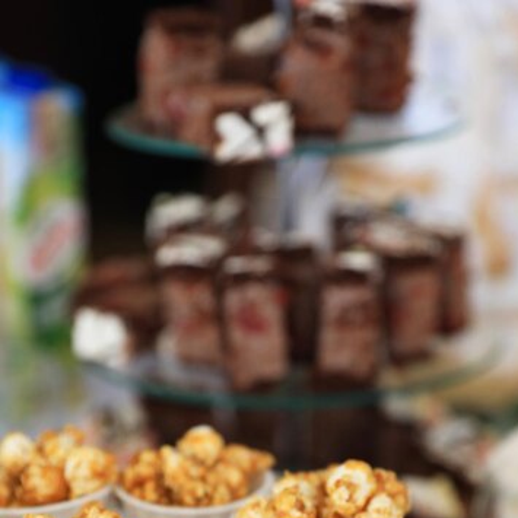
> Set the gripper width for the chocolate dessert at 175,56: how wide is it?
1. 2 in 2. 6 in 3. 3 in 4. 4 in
1. 2 in
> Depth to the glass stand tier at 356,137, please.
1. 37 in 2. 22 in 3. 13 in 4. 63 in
1. 37 in
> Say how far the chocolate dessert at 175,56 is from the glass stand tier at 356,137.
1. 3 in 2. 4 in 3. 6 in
2. 4 in
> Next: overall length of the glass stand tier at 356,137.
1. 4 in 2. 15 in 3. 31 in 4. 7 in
4. 7 in
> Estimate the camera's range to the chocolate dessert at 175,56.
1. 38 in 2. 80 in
1. 38 in
